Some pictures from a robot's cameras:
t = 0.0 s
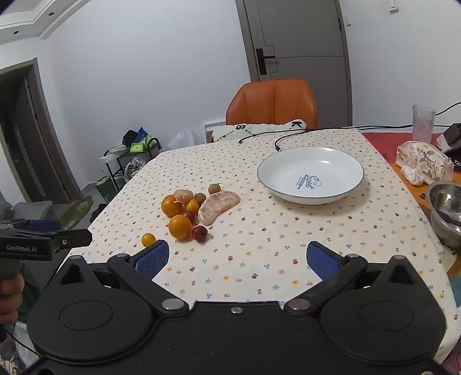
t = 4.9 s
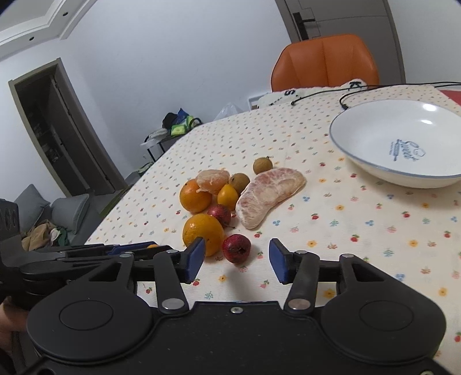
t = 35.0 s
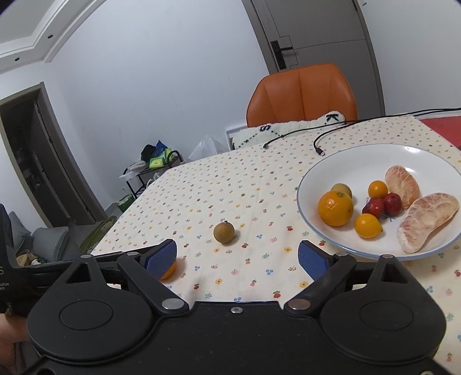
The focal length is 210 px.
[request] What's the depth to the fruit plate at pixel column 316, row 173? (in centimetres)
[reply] 26.1
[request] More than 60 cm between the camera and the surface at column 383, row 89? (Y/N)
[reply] Y
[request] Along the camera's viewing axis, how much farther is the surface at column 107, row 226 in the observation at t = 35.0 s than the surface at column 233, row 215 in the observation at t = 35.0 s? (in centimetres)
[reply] 192.0
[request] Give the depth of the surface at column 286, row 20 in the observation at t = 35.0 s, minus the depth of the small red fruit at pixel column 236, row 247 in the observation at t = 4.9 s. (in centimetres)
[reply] 100.9
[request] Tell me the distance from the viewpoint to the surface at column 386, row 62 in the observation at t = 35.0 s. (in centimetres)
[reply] 102.2
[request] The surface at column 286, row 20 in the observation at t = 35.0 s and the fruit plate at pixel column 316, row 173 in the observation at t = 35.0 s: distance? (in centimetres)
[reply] 155.6
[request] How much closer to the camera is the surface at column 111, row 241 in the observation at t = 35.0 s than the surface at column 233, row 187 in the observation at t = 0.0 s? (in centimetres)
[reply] 9.0
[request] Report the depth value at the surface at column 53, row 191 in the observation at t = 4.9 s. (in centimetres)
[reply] 164.3
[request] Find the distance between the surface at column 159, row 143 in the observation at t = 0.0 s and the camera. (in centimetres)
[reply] 203.1
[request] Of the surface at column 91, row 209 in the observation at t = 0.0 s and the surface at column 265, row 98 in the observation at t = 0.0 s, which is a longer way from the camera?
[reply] surface at column 91, row 209 in the observation at t = 0.0 s
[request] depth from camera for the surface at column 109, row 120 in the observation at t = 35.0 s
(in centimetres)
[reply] 190.6
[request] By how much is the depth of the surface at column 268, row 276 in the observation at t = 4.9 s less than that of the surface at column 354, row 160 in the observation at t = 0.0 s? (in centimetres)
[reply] 22.2
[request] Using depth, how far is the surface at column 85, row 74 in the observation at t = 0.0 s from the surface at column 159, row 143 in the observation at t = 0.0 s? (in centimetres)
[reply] 125.4
